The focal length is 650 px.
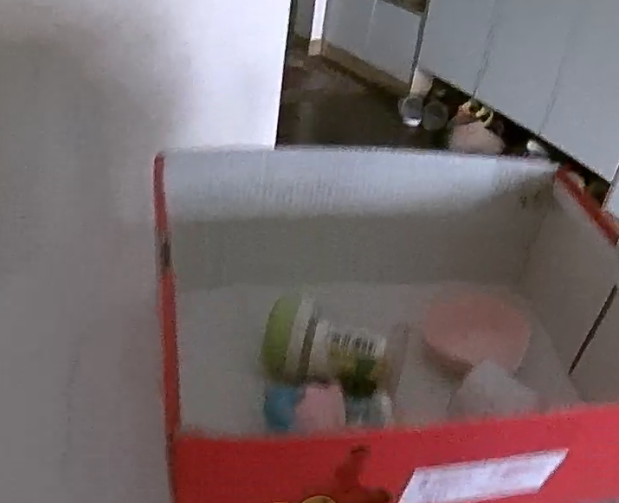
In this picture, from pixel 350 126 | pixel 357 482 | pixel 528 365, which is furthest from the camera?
pixel 350 126

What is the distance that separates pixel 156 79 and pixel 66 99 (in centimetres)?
17.1

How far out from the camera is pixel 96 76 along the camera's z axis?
41.91 inches

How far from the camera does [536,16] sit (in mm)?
2043

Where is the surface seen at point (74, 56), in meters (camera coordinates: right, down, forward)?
(-0.389, -0.343, 1.018)

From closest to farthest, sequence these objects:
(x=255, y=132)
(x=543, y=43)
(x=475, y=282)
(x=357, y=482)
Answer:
(x=357, y=482), (x=475, y=282), (x=255, y=132), (x=543, y=43)

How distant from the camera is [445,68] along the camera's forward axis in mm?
2472

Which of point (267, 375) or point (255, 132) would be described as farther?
point (255, 132)

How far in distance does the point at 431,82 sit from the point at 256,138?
4.839 ft

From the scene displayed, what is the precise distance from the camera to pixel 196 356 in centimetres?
38.7

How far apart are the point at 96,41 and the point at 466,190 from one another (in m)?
0.819

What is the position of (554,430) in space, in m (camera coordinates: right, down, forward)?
(0.104, 0.073, 0.253)

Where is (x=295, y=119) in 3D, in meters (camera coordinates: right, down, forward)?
(-0.053, -0.505, 2.450)

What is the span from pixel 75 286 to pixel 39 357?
68 millimetres

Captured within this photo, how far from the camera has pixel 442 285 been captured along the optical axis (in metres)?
0.476

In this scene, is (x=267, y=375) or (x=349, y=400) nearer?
(x=349, y=400)

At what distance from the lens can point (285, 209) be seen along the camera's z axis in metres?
0.413

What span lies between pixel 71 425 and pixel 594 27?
6.679 ft

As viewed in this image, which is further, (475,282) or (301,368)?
(475,282)

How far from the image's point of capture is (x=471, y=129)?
2.362 m

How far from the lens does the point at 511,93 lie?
224.0 cm

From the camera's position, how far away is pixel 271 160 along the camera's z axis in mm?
391

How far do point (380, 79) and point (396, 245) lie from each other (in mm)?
2464
